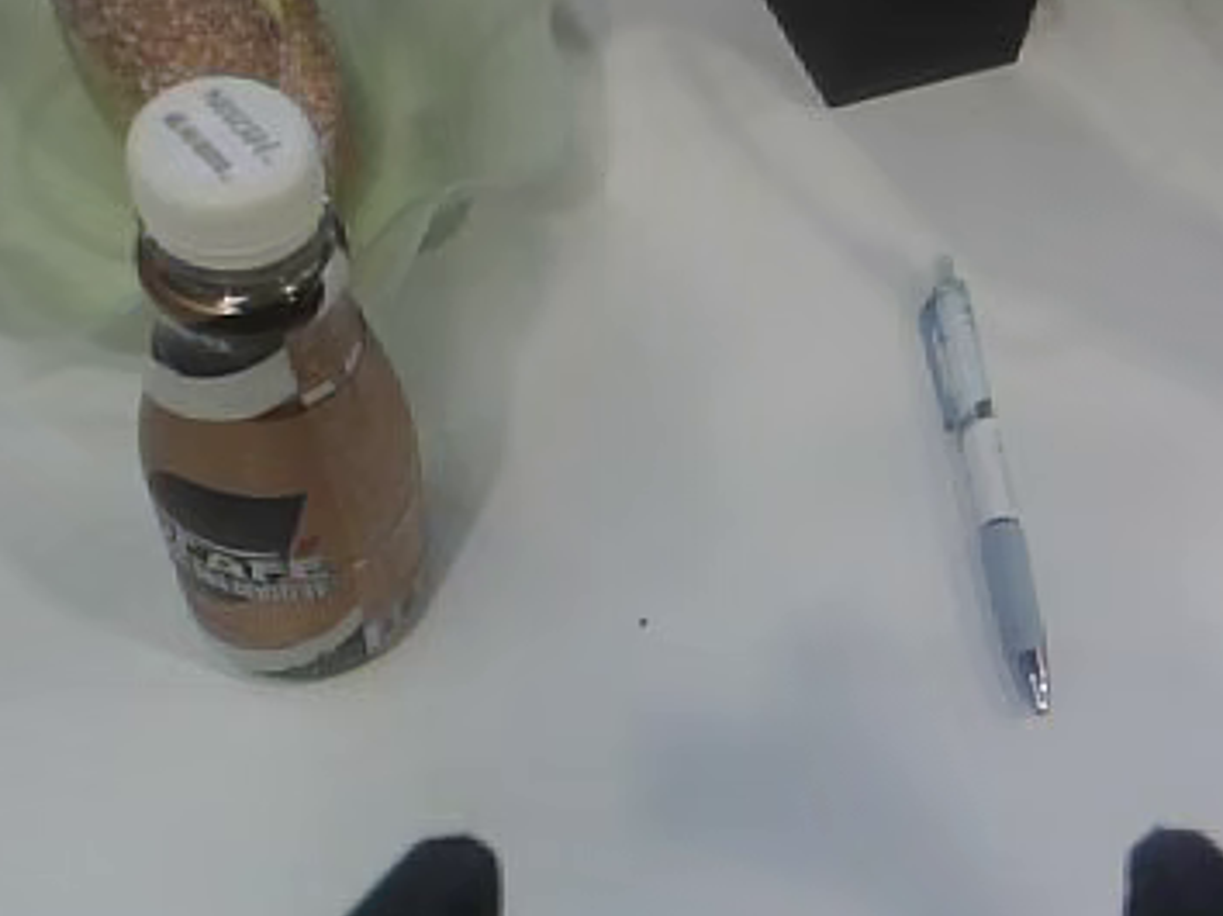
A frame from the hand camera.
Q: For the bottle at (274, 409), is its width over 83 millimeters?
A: no
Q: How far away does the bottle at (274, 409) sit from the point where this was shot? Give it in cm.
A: The camera is 33.1 centimeters from the bottle at (274, 409).
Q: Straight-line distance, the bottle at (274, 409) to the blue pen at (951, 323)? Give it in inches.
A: Around 8.7 inches.
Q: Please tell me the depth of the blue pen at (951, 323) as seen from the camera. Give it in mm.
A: Somewhere near 492 millimeters.
